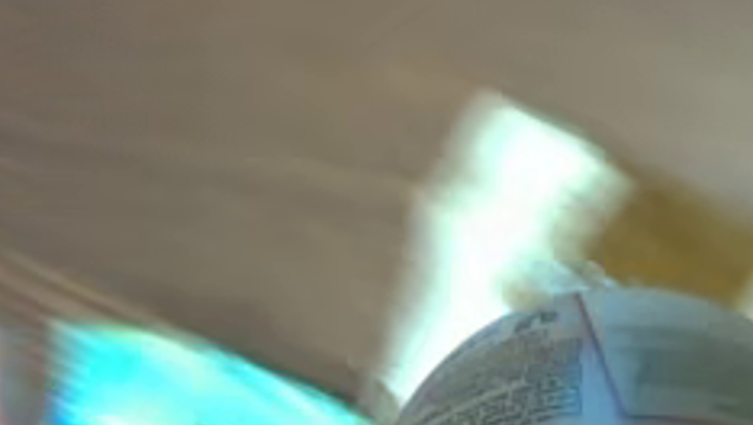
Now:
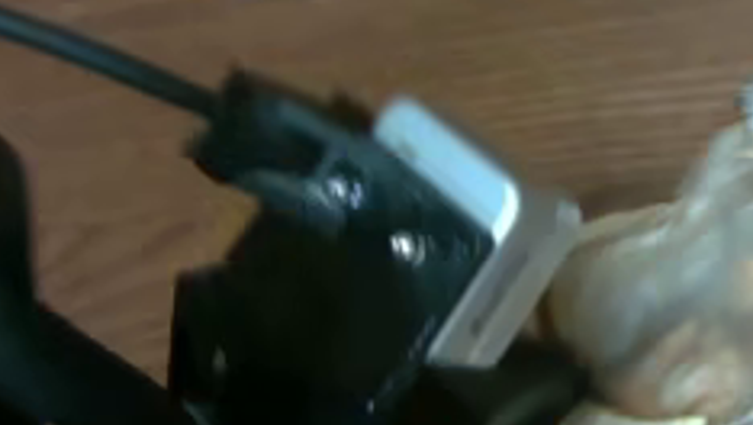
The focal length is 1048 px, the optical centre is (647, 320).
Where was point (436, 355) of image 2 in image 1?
moved
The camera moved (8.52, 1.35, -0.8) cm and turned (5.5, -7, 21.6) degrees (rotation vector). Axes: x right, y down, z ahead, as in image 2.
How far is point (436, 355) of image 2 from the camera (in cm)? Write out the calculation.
Match in image 1: it moved, so can't triangulate
Estimated depth ≈ 20.4 cm
